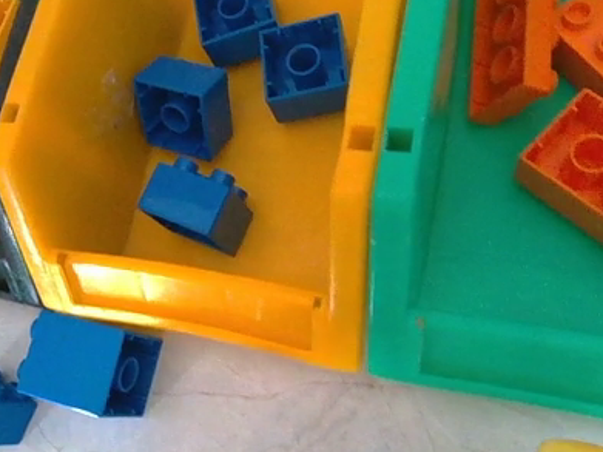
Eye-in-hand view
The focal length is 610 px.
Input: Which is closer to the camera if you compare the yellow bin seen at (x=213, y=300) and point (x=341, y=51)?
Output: yellow bin seen at (x=213, y=300)
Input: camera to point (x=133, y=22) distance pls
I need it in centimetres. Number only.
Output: 23.6
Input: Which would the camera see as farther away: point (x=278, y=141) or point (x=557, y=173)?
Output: point (x=278, y=141)
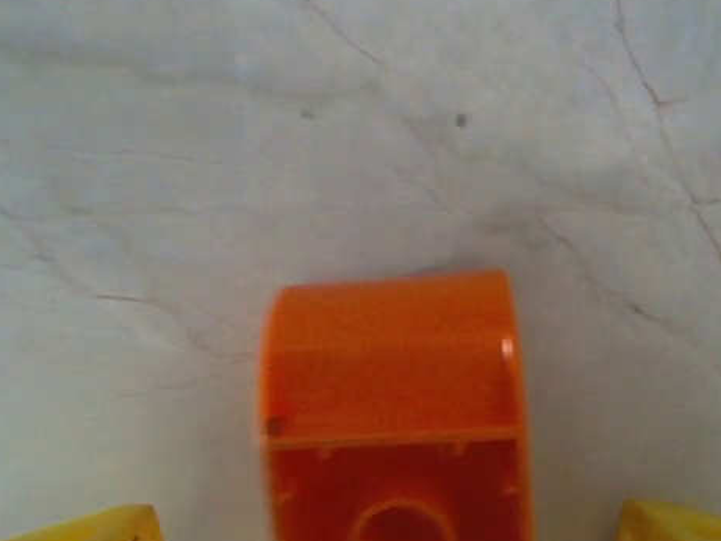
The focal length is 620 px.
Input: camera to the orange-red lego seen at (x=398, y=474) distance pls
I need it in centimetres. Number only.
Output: 7.5
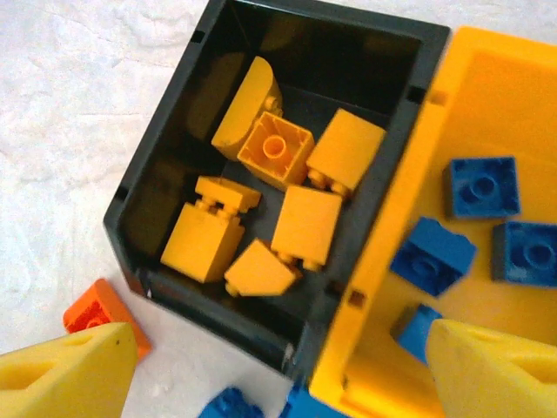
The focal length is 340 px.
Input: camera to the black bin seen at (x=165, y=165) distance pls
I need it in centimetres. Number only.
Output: 18.3
